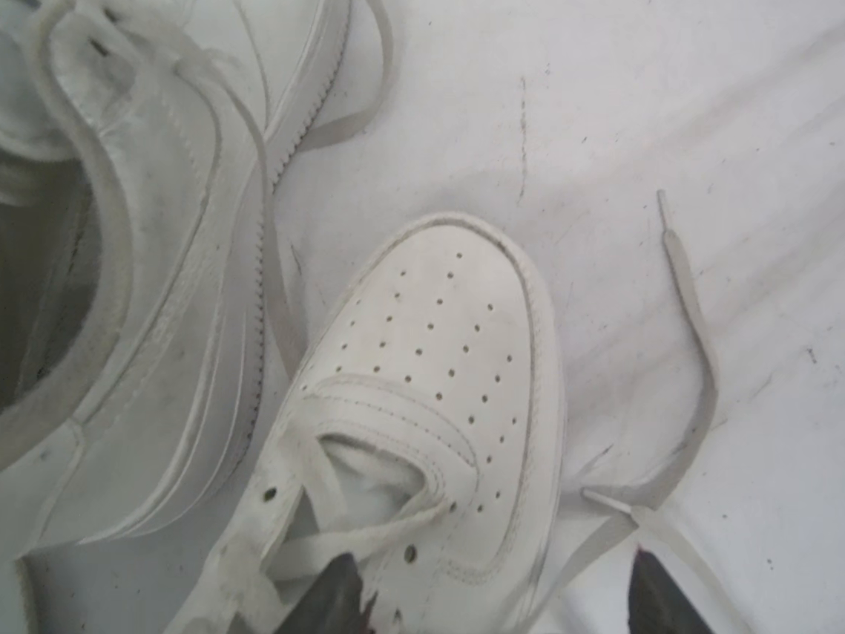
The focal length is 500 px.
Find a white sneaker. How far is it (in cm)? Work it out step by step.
Pixel: (407, 462)
Opposite edges: (256, 462), (524, 616)
Span in pixels = sqrt((524 - 256)**2 + (616 - 462)**2) = 309 px
Physical span ~ 9.3 cm
Distance = focal length * physical span / span in pixels = 500 * 9.3 / 309 = 15.0 cm
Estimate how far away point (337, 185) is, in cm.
22.7
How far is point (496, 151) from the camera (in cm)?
22.8
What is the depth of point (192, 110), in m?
0.15
